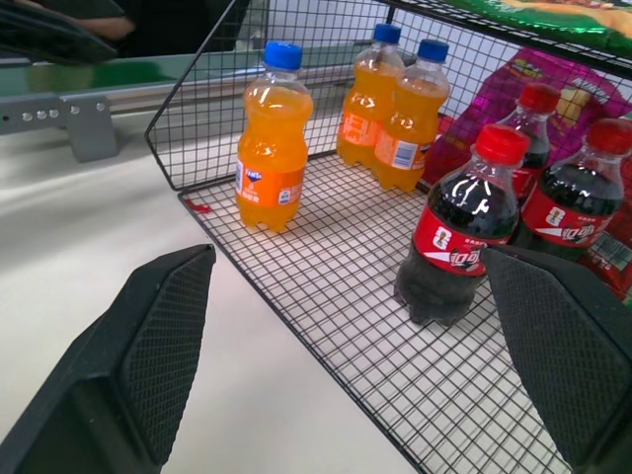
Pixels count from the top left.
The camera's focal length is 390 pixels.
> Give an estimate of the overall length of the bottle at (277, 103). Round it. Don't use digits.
Fifteen centimetres
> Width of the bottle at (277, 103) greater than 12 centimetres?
No
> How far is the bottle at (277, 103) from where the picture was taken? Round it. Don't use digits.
Thirty centimetres
